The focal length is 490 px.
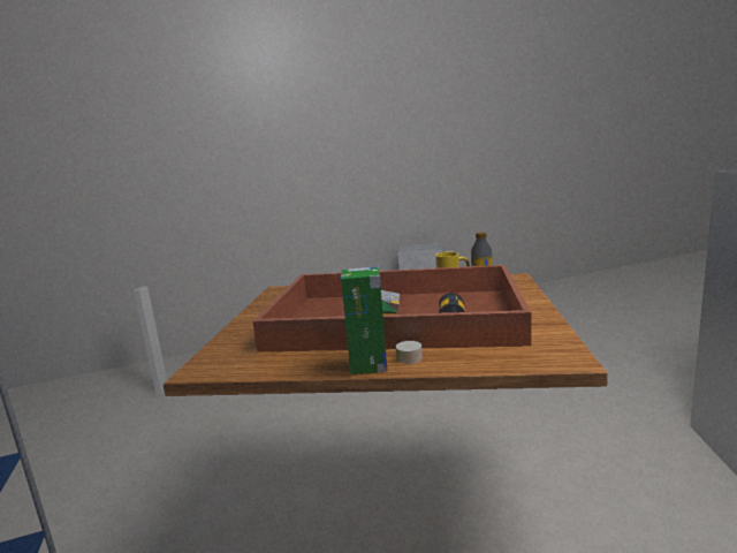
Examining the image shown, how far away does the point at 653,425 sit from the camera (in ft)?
6.732

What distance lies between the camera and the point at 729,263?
169.6 cm

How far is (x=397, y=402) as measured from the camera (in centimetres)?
241.2

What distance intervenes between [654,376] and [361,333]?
2144 millimetres

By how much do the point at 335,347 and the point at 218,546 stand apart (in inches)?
39.61

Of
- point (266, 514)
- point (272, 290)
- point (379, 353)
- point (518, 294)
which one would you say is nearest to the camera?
point (379, 353)

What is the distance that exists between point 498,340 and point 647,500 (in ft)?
3.656

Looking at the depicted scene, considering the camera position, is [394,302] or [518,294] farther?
[394,302]

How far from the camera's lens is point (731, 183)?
65.35 inches

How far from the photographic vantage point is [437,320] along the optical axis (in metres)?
1.026

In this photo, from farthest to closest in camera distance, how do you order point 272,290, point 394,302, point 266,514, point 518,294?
1. point 266,514
2. point 272,290
3. point 394,302
4. point 518,294

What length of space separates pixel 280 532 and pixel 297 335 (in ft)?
3.081

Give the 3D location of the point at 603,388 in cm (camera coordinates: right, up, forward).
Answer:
(115.1, -54.9, 237.4)

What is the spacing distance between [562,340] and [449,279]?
16.82 inches

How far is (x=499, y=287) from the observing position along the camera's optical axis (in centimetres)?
138.2

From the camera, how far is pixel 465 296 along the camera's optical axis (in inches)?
53.48

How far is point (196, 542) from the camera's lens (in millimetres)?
1638

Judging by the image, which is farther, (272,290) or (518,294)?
(272,290)

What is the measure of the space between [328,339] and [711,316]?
1.568 metres

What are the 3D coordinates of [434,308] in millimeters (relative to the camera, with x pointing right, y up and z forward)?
(175, -84, 1287)

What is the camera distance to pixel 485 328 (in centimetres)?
101.7

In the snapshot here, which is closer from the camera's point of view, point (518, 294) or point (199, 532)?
point (518, 294)

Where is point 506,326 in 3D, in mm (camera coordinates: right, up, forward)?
(286, -104, 1009)
